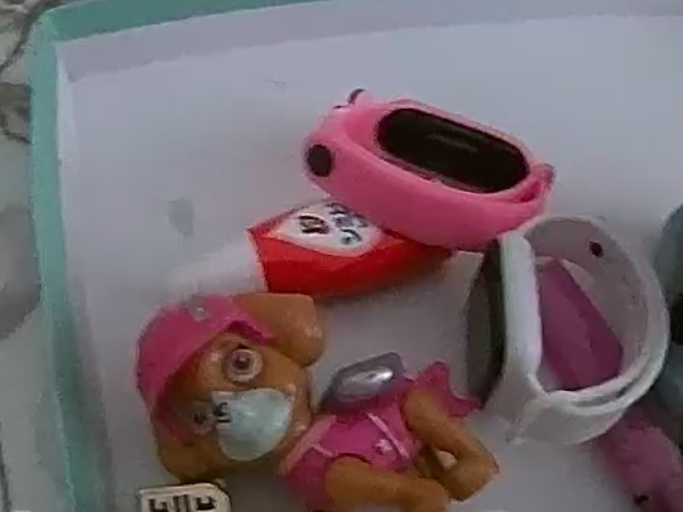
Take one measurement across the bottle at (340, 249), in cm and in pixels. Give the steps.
True size ≈ 5.7 cm
Edge pixels: (216, 249), (446, 249)
Size in the image = 446 − 216 = 230 px
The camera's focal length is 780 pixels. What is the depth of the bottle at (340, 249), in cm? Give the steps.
Distance from the camera = focal length × true size / size in the image = 780 × 5.7 / 230 = 19.3 cm
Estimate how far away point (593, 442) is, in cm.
18.7
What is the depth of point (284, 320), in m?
0.166
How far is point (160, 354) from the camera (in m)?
0.159
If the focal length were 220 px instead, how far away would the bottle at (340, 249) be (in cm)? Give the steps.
Distance from the camera = focal length × true size / size in the image = 220 × 5.7 / 230 = 5.5 cm
